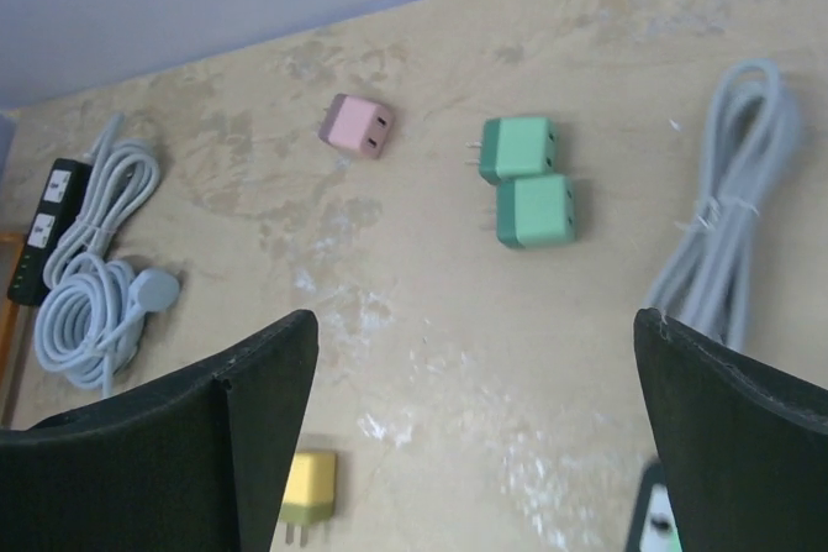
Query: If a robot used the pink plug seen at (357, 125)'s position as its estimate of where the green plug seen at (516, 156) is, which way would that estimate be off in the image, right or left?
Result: left
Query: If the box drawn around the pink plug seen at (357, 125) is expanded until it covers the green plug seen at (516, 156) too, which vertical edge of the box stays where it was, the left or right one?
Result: left
